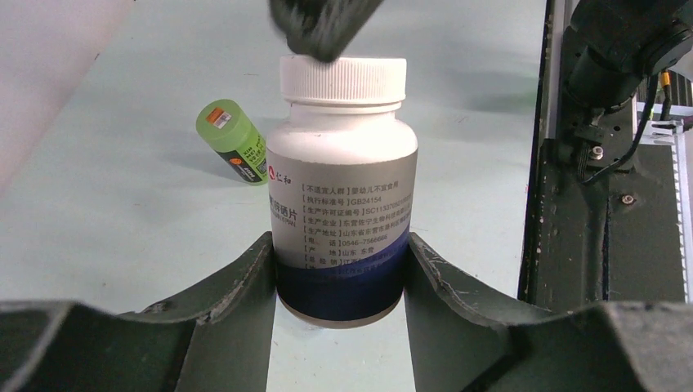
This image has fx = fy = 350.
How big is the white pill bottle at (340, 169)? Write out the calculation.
Physical size: about 8.4 cm
Endpoints: (336, 327), (344, 58)
Size in the image = sqrt((344 - 336)^2 + (327 - 58)^2) = 269 px
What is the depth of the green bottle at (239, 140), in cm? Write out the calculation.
Physical size: about 4.7 cm
Endpoints: (222, 157), (254, 127)
Size in the image = sqrt((254 - 222)^2 + (157 - 127)^2) = 44 px
Distance from the camera = focal length * physical size / size in the image = 350 * 4.7 / 44 = 37.4 cm
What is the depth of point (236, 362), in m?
0.083
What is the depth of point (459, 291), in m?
0.086
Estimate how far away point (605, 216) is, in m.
0.341
